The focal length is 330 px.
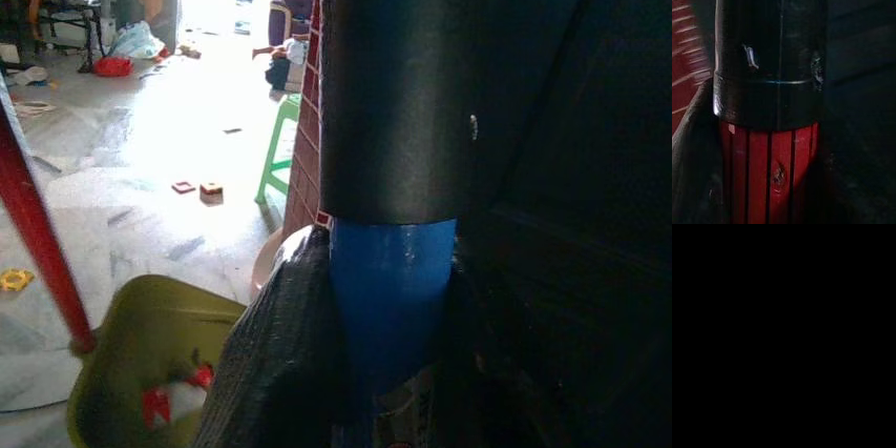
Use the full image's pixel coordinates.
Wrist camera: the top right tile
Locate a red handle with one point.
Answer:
(767, 204)

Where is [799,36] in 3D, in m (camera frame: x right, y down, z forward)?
(0.003, -0.014, 0.061)

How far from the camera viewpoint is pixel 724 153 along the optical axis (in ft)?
0.212

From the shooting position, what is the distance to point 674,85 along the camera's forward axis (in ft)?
1.781

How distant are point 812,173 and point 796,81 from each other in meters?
0.020

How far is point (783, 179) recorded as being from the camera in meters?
0.067

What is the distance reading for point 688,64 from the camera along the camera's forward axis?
1.696 feet

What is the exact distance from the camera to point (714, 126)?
0.066 metres

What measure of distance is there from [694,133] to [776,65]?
2.1 centimetres

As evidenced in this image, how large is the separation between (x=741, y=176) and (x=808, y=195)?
0.048 feet

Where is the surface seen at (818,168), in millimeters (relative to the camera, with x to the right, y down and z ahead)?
(7, 11, 67)

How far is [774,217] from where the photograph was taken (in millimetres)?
69

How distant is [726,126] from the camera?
65 millimetres

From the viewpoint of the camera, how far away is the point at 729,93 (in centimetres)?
6.4
